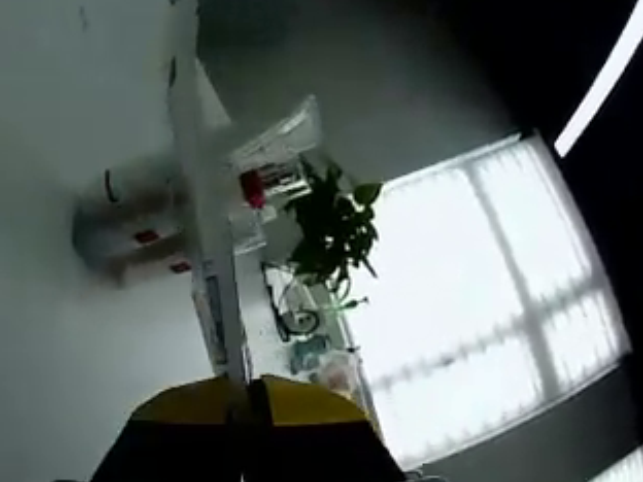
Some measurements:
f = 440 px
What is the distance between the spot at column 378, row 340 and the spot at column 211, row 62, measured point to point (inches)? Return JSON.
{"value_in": 87.5}
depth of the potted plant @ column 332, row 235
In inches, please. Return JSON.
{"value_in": 47.8}
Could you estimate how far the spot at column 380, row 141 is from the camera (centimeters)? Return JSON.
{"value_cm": 274.9}
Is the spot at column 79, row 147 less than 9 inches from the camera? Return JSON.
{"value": false}
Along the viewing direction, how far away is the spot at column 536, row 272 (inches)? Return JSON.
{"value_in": 100.0}
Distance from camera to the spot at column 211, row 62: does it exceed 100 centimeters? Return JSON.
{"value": true}
